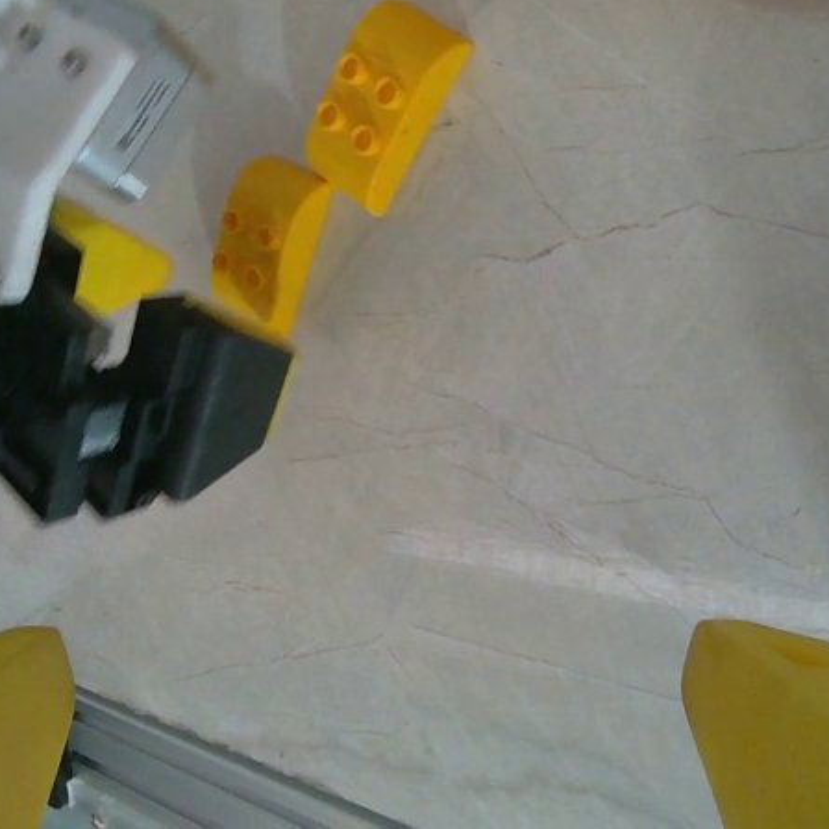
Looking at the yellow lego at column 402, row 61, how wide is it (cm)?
4 cm
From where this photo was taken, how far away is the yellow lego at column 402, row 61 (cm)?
22 cm
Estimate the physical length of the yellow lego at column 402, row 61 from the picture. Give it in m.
0.06 m
